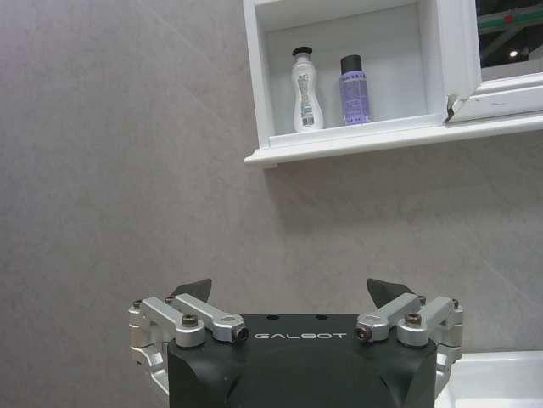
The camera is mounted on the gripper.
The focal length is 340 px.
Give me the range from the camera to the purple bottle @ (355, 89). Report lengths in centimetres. That's 54.5 cm.
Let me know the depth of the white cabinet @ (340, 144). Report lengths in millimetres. That's 498 mm.
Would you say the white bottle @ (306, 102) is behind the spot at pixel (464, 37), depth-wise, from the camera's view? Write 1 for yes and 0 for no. 1
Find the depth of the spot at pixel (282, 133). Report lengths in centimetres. 62.1 cm from the camera.
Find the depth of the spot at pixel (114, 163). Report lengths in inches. Estimated at 27.6 in.
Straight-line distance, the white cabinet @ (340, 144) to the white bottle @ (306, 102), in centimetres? 10.8 cm
